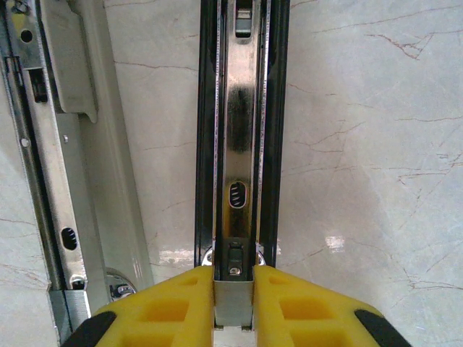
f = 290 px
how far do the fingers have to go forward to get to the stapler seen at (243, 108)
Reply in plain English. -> The gripper's remaining advance to be level with the stapler seen at (243, 108) is 0.022 m.
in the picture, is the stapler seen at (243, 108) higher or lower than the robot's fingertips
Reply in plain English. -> In the picture, the stapler seen at (243, 108) appears higher than the robot's fingertips.
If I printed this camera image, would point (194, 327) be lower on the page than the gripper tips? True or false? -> True.
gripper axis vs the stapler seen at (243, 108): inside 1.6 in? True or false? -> false
